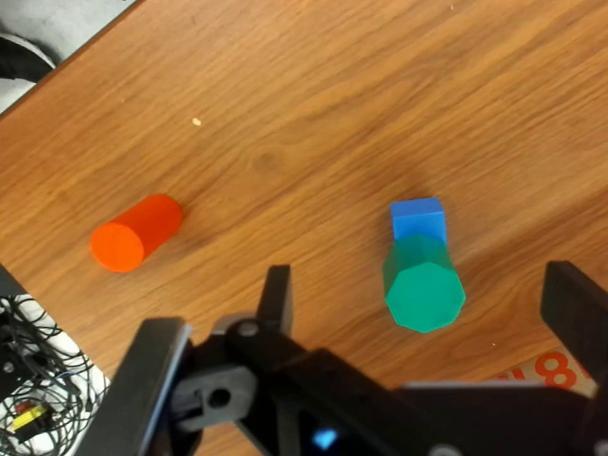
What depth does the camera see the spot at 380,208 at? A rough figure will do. 0.30 m.
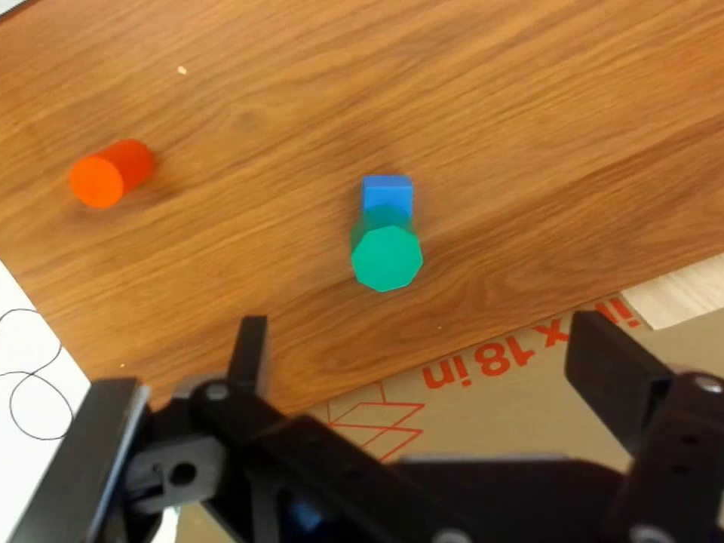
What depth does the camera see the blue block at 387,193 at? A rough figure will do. 0.33 m.
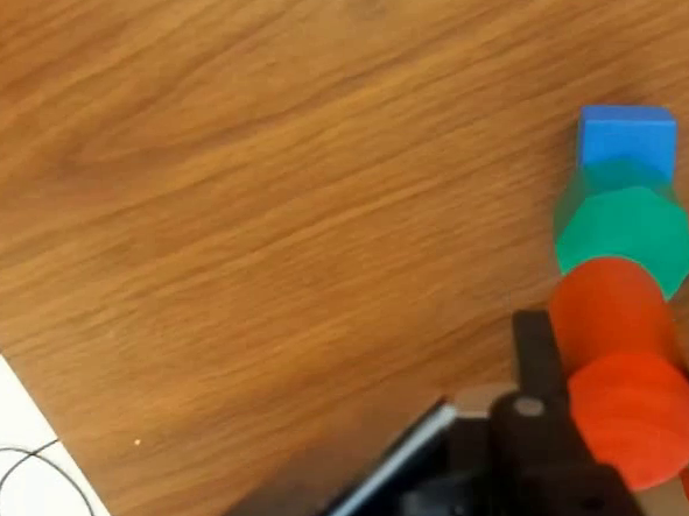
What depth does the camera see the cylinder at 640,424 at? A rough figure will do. 0.16 m.
